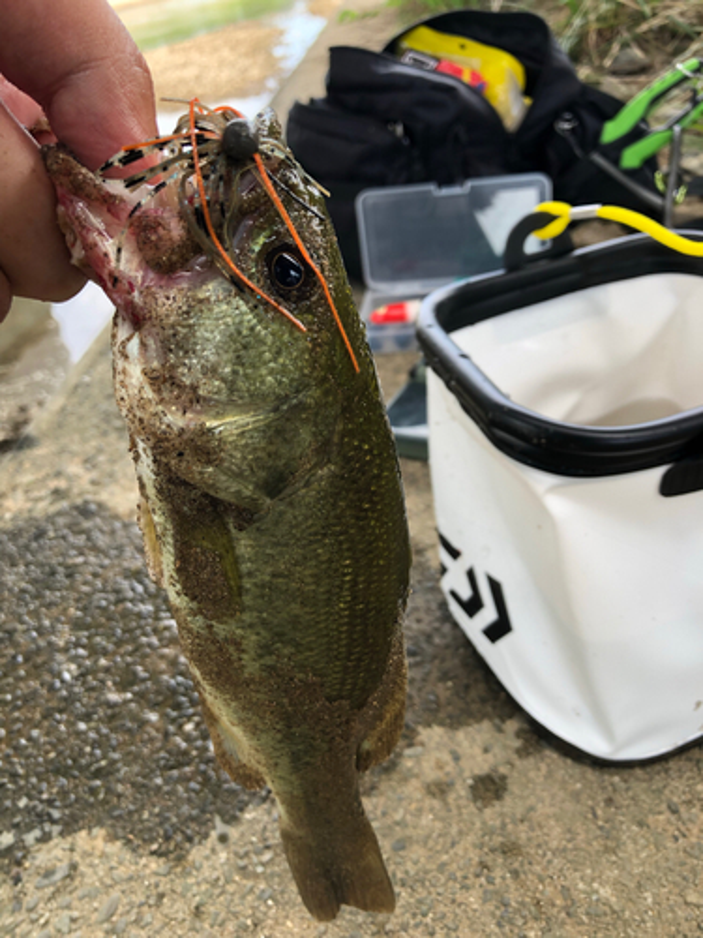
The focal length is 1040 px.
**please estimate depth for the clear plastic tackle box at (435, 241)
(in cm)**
81.0 centimetres.

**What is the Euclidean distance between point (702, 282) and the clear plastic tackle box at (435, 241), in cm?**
32.4 centimetres.

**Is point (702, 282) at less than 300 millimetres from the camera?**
No.

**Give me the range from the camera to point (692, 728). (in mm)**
478 millimetres.

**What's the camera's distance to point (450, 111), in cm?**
79.6 centimetres.

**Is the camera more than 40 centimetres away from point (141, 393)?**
No.

